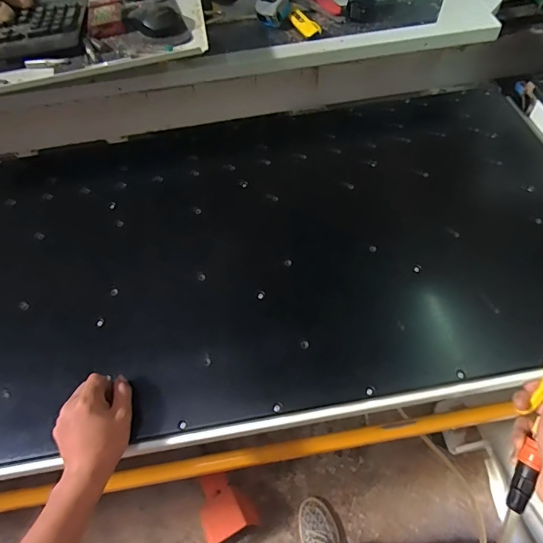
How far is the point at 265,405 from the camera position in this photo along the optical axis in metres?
0.589

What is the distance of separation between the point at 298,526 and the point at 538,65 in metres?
1.512

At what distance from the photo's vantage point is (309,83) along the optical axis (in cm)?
112.1

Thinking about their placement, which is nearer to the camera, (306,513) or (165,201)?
(165,201)

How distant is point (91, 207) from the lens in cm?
78.0

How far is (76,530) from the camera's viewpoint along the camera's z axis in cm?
46.7

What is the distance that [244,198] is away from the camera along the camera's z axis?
2.531ft

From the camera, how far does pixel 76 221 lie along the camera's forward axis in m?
0.762

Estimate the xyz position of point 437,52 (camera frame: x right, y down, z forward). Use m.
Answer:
(0.454, -0.603, 1.101)

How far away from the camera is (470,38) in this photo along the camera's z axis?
30.30 inches

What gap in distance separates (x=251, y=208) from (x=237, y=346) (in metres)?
0.260

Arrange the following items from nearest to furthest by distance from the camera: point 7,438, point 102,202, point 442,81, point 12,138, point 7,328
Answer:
point 7,438, point 7,328, point 102,202, point 442,81, point 12,138

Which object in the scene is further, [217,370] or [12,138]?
[12,138]

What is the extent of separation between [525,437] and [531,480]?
41mm

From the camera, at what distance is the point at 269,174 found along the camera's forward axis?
796mm

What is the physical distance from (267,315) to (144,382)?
0.200 metres

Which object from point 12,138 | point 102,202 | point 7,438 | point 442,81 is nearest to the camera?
point 7,438

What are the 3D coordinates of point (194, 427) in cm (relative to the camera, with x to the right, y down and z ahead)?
(-10.2, 20.5, 58.1)

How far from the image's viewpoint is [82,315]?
69.6cm

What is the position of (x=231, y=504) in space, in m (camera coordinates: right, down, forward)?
(-0.120, 0.693, 1.322)

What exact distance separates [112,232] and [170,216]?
0.106 metres

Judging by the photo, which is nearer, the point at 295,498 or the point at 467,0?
the point at 467,0

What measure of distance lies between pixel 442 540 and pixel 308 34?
4.679 feet
